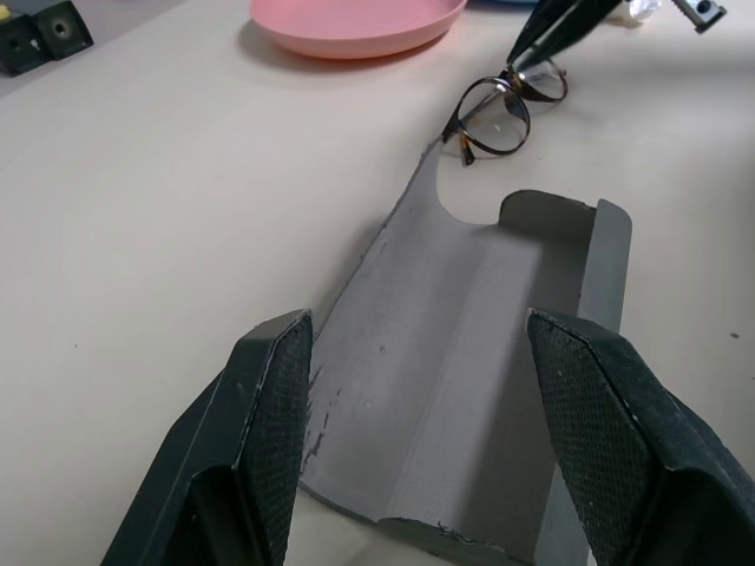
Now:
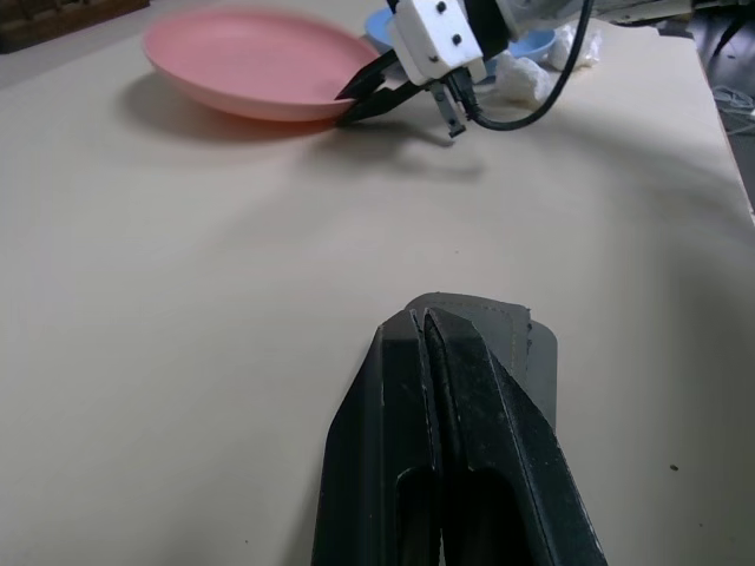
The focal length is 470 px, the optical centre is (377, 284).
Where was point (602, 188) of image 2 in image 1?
[702, 92]
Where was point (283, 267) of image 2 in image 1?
[386, 161]
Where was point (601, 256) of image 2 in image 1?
[692, 154]
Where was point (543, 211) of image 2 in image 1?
[635, 115]
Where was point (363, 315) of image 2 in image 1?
[458, 199]
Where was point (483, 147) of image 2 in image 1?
[577, 58]
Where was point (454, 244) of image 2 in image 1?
[543, 144]
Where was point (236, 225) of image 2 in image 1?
[343, 129]
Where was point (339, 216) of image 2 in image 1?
[434, 120]
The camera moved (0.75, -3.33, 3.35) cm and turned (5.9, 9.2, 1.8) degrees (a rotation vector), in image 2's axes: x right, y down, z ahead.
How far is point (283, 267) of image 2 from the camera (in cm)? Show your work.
In image 1: (386, 161)
Lens distortion: small
Corrected for the turn = (386, 161) rotated by (-5.9, -9.2, -1.8) degrees = (308, 212)
Parallax in y = 212 - 267 = -55 px
Pixels from centre = 212 - 284 = -72 px
Depth = (focal length · move down - pixels from centre · move ahead) / parallax = (470 · (-3.33) - (-72) · 3.35) / (-55) = (-1565.1 - (-241.2)) / (-55) = -1323.9 / (-55) = 24.1 cm
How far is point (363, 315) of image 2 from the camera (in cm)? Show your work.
In image 1: (458, 199)
Lens distortion: small
Corrected for the turn = (458, 199) rotated by (-5.9, -9.2, -1.8) degrees = (379, 248)
Parallax in y = 248 - 315 = -67 px
Pixels from centre = 248 - 284 = -36 px
Depth = (focal length · move down - pixels from centre · move ahead) / parallax = (470 · (-3.33) - (-36) · 3.35) / (-67) = (-1565.1 - (-120.6)) / (-67) = -1444.5 / (-67) = 21.6 cm
